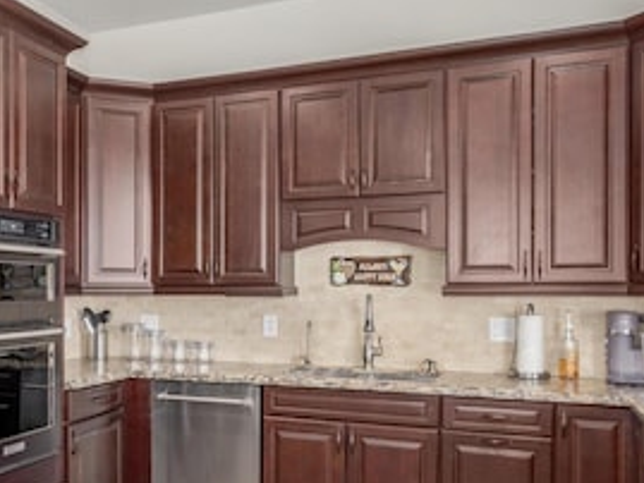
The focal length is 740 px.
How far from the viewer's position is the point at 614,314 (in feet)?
12.2

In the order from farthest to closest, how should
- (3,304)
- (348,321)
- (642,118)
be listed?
(348,321) > (642,118) > (3,304)

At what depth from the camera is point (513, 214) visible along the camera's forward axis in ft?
12.1

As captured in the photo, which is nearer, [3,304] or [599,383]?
[3,304]

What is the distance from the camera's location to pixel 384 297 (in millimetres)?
4136

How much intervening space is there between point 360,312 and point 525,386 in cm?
99

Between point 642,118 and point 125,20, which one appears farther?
point 125,20

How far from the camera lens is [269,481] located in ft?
11.9

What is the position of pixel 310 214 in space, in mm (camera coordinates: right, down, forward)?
(-83, -137, 3946)

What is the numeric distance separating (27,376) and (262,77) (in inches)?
78.5

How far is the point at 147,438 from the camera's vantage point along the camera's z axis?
378cm

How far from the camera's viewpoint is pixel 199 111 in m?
4.11

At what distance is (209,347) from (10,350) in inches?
64.4

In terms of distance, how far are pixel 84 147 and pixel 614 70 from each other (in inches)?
102

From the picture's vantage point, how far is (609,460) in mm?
3241

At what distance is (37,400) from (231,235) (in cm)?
143

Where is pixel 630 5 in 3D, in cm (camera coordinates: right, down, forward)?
(137, -106, 382)

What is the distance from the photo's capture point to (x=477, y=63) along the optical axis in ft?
12.3

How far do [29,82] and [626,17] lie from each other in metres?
2.70

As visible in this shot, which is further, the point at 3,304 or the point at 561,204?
the point at 561,204

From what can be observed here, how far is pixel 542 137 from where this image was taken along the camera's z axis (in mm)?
3683

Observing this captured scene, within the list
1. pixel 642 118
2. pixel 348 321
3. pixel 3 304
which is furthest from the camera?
pixel 348 321

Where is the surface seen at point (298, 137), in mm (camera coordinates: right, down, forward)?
(-148, -538, 3979)
